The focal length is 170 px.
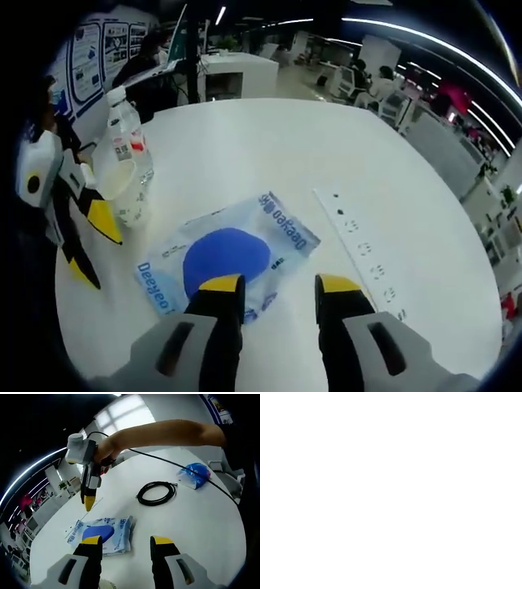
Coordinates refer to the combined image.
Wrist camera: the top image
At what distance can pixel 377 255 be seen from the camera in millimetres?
228

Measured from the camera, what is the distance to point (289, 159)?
33.5 centimetres

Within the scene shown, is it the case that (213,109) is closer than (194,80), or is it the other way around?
(213,109)

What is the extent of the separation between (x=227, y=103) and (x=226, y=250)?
1.594 feet

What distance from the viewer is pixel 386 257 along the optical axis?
0.228 metres

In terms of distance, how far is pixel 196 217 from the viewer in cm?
22.5

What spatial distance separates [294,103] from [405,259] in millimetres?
567

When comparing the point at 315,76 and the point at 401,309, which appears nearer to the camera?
the point at 401,309

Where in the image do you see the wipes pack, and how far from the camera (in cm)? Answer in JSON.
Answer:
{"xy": [233, 251], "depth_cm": 18.7}

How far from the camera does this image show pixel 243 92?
5.313 ft

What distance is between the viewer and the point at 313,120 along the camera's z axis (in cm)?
47.5

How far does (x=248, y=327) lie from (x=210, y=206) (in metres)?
0.173

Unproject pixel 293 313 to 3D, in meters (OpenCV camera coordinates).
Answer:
(0.015, 0.131, 0.167)

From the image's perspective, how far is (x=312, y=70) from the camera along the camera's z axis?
12.850ft

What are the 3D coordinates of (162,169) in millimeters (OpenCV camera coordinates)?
(-222, -56, 270)

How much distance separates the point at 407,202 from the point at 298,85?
406.3 centimetres

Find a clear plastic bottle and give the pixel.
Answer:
(128, 151)

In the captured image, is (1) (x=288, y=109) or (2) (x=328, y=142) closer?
(2) (x=328, y=142)

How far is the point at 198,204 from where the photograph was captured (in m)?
0.239

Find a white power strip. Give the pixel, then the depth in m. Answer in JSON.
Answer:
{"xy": [359, 243], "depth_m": 0.238}
